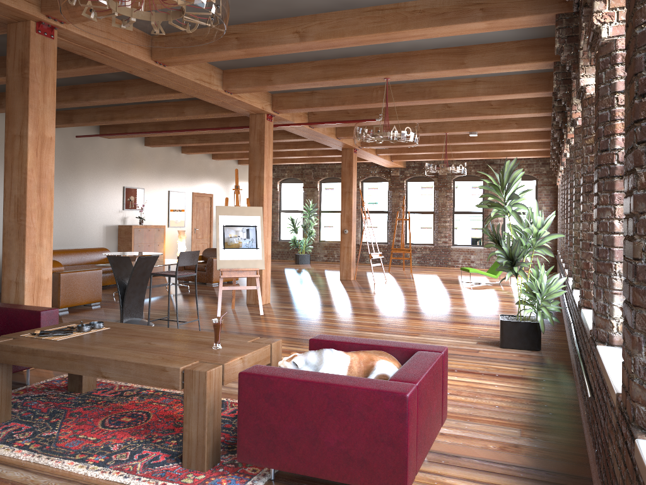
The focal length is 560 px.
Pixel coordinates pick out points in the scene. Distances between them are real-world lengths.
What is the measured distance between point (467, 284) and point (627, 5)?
10981mm

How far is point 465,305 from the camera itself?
9.34m

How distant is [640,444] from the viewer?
5.55 feet

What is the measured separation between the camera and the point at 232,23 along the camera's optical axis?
578 cm

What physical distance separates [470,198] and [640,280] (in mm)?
15529

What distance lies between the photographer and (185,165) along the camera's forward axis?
15.0 meters

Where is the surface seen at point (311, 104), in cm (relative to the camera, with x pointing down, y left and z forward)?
(-174, 17, 868)

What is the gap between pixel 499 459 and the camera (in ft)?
10.5

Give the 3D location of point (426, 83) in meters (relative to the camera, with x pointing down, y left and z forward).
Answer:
(-1.91, -1.49, 8.03)

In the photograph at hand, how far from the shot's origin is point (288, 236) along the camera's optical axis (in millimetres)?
19186

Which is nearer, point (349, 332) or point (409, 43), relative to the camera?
point (409, 43)

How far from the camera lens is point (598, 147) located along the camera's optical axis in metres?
3.23

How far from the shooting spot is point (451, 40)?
20.3ft

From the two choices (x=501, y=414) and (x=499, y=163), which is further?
(x=499, y=163)

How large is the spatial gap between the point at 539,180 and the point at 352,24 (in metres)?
12.3

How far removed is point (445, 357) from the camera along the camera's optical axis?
335 cm

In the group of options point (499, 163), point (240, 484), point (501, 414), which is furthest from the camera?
point (499, 163)

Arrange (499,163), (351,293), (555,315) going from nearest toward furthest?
(555,315) → (351,293) → (499,163)

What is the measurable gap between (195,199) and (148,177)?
2.04 metres

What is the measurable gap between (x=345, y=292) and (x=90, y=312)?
4.74m

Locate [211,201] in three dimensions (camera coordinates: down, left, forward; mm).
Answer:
(-450, 3253, 16233)

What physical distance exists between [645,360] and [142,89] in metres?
7.62

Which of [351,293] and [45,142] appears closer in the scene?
[45,142]
